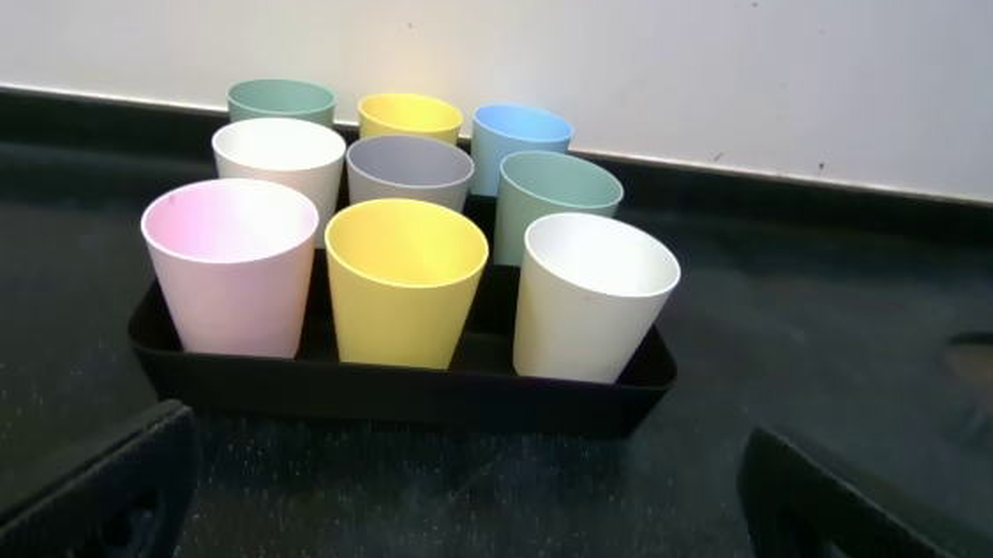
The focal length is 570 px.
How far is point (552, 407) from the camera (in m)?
0.278
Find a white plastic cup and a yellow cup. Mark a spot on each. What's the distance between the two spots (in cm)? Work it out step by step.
White plastic cup: pixel (598, 267), depth ≈ 31.8 cm
Yellow cup: pixel (406, 246), depth ≈ 30.9 cm
Offset in the image plane ≈ 10.7 cm
Depth offset = 31.8 − 30.9 = 0.9 cm
Straight-line distance = √(offset in the image plane² + depth offset²) = √(10.7² + 0.9²) = 10.7 cm
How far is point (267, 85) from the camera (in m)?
0.448
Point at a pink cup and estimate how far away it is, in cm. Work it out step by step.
Position in the image: (230, 226)
Edge pixels: (221, 351), (232, 179)
Size in pixels = √((232 − 221)² + (351 − 179)²) = 172 px
True size ≈ 8.6 cm
Distance from the camera = focal length × true size ÷ size in pixels = 570 × 8.6 ÷ 172 = 28.5 cm
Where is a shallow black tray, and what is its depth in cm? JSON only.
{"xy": [473, 394], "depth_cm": 27.2}
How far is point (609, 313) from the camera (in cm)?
26.1
